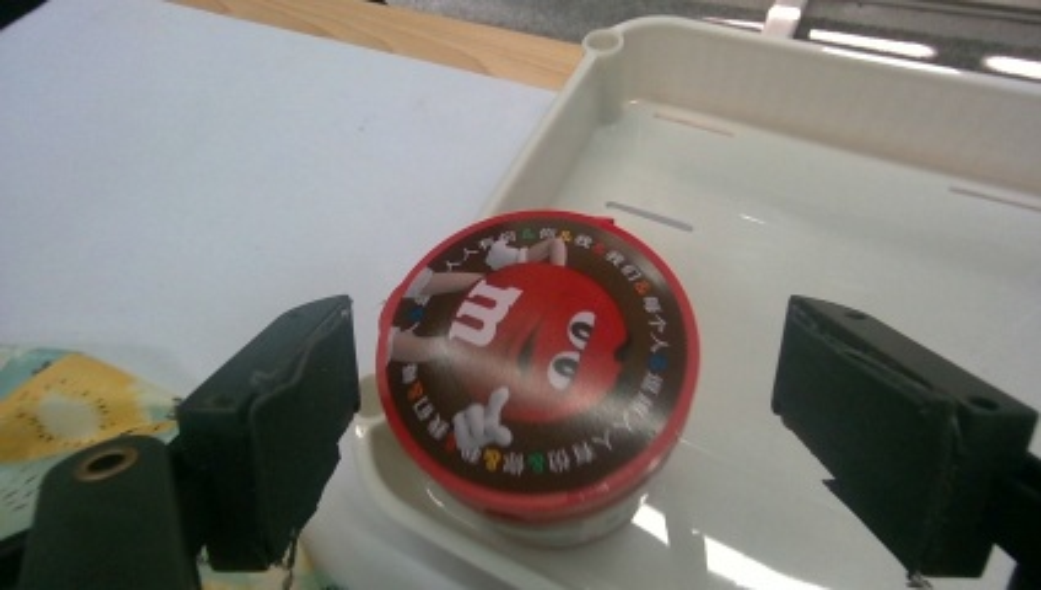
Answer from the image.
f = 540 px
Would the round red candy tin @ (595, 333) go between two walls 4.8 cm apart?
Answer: No.
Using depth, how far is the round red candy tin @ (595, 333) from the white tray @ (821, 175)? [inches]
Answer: 5.8 in.
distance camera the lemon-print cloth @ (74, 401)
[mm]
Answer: 170 mm.
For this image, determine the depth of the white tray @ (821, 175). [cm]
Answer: 20.9 cm.
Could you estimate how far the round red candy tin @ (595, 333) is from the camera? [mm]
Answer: 118 mm.
